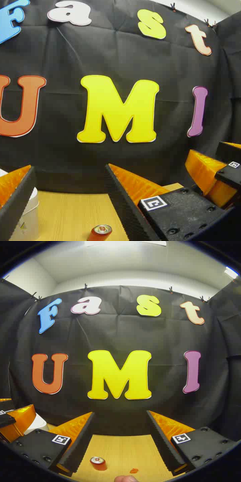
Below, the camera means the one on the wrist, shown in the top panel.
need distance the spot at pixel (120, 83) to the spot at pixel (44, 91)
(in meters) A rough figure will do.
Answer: 0.31 meters
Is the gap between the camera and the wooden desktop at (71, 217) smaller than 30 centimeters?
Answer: no
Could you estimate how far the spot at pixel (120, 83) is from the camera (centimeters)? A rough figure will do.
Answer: 59 centimeters
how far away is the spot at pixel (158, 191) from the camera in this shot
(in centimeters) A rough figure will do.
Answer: 9 centimeters
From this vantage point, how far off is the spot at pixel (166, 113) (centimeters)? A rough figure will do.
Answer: 65 centimeters
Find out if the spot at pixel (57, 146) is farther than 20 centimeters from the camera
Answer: yes
